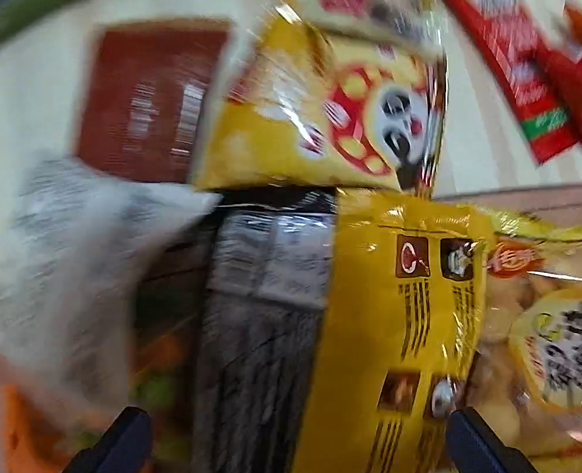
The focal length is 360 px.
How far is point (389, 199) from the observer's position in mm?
132

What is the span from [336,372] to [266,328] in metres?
0.032

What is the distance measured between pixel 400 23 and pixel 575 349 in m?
0.177

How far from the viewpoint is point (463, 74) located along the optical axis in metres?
0.137

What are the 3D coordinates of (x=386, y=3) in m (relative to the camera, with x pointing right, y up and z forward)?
(0.041, 0.108, 0.133)

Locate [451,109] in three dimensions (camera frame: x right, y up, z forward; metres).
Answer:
(0.067, 0.056, 0.135)

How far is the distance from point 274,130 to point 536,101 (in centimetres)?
13.0

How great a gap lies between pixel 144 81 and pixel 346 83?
83mm

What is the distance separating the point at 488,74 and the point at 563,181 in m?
0.061

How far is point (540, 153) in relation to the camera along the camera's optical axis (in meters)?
0.136

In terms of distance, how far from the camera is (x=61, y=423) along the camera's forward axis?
132 mm

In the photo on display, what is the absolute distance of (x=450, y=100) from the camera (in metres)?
0.135

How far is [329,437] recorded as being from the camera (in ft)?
0.418

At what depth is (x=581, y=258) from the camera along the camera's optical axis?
13.6 cm

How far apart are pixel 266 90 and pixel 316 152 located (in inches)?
1.25

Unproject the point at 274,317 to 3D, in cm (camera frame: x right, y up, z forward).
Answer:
(-0.6, -3.0, 13.1)

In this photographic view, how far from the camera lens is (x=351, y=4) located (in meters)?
0.133

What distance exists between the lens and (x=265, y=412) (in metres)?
0.129
